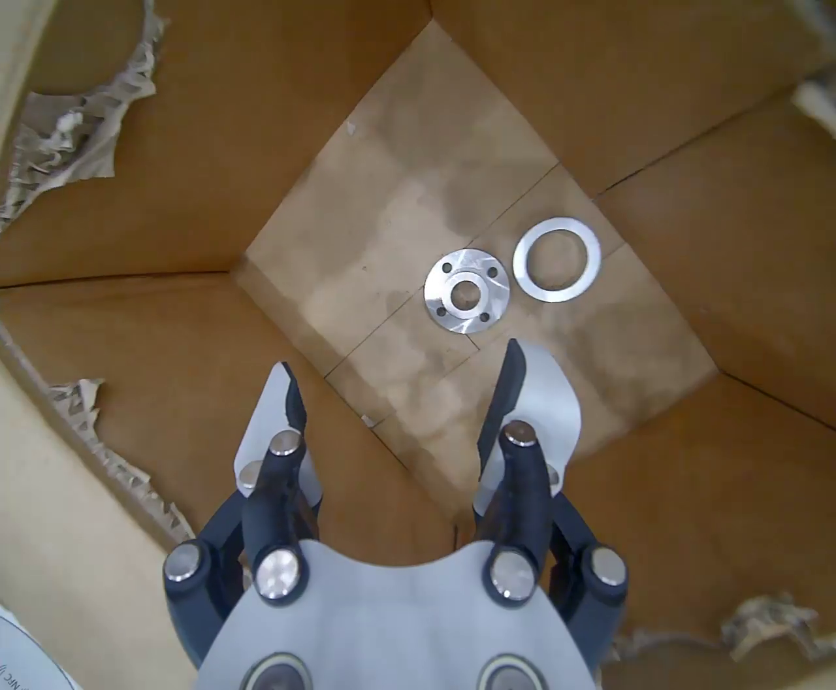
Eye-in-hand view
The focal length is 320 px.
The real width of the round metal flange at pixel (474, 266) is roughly 58 mm.
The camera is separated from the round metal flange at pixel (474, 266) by 216 mm.
